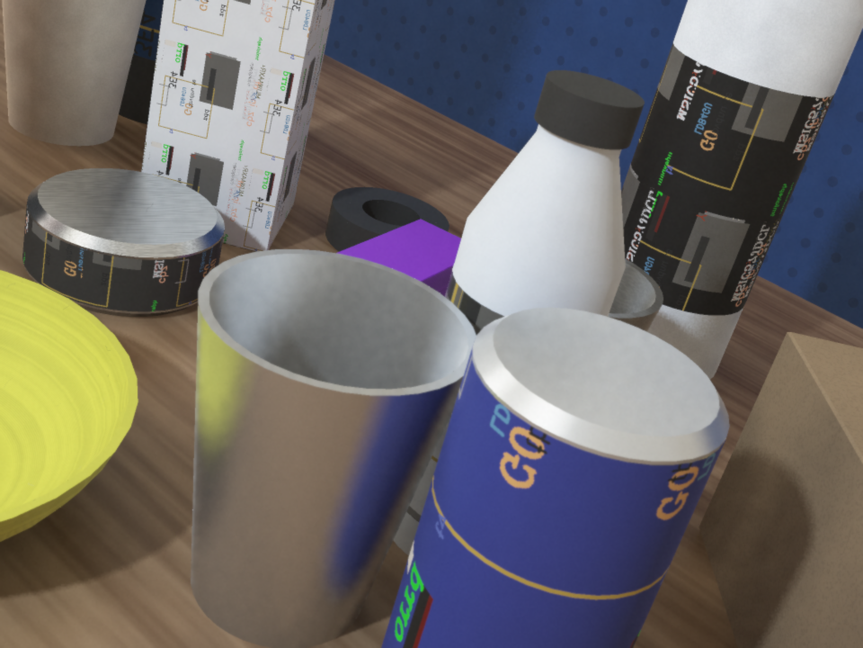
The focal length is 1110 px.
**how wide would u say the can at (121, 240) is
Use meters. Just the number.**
0.081

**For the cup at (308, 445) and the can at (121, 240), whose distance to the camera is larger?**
can

